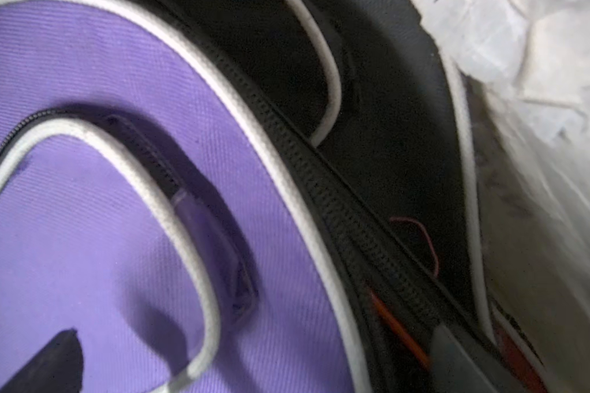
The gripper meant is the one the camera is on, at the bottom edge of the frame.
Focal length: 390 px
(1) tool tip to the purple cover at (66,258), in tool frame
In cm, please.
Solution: left by 5.6 centimetres, up by 0.2 centimetres and forward by 3.1 centimetres
